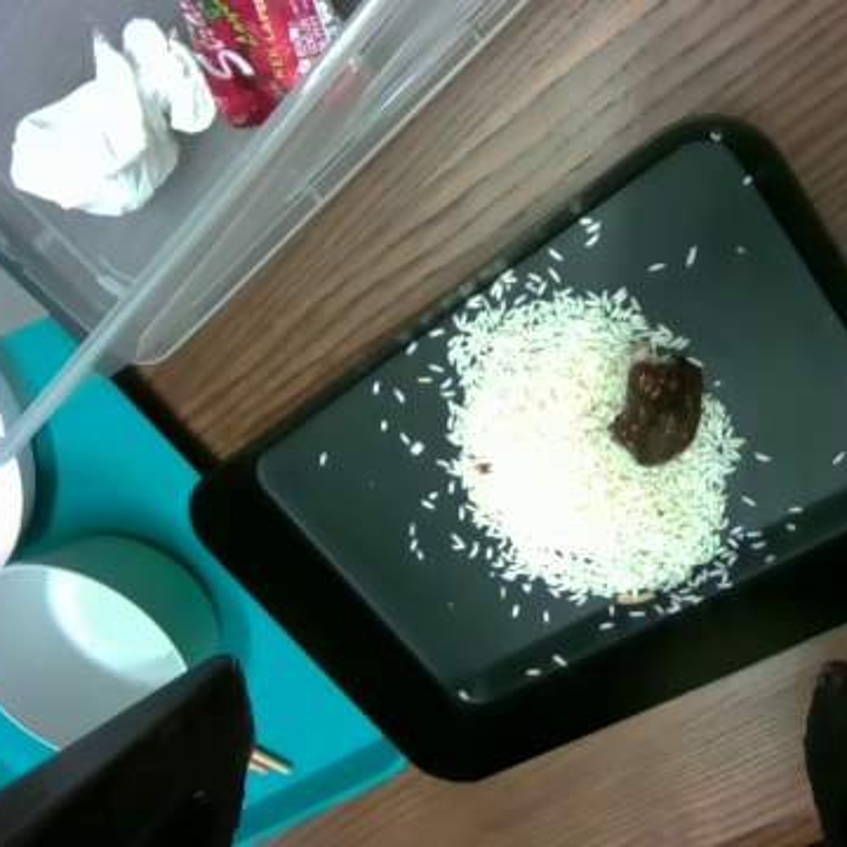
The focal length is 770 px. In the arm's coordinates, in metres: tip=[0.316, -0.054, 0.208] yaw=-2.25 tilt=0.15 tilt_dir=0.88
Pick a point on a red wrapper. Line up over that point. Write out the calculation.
Red wrapper: at (262, 38)
Going straight down, the gripper lands at: (615, 281)
Error right in the picture: about -0.121 m
Error up in the picture: about 0.082 m
Picture right, in the arm's axes = (cos(yaw), sin(yaw)) = (cos(-2.25), sin(-2.25)) = (-0.628, -0.778)
Picture up, in the arm's axes = (-sin(yaw), cos(yaw)) = (0.778, -0.628)
Move = error right * picture right + error up * picture up = -0.121 * (-0.628, -0.778) + 0.082 * (0.778, -0.628) = (0.140, 0.043) m
Target = tip + move = (0.316, -0.054) + (0.140, 0.043) = (0.456, -0.011) m
Distance to move = sqrt(0.140^2 + 0.043^2) = 0.146 m
Lined up before moving (within 0.02 m)? 0.146 >= 0.02, so no
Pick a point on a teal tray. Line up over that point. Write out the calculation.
Teal tray: at (116, 481)
Going straight down, the gripper lands at: (615, 281)
Error right in the picture: about -0.235 m
Error up in the picture: about -0.109 m
Picture right, in the arm's axes = (cos(yaw), sin(yaw)) = (cos(-2.25), sin(-2.25)) = (-0.628, -0.778)
Picture up, in the arm's axes = (-sin(yaw), cos(yaw)) = (0.778, -0.628)
Move = error right * picture right + error up * picture up = -0.235 * (-0.628, -0.778) + (-0.109) * (0.778, -0.628) = (0.063, 0.251) m
Target = tip + move = (0.316, -0.054) + (0.063, 0.251) = (0.379, 0.197) m
Distance to move = sqrt(0.063^2 + 0.251^2) = 0.259 m
Lined up before moving (within 0.02 m)? 0.259 >= 0.02, so no
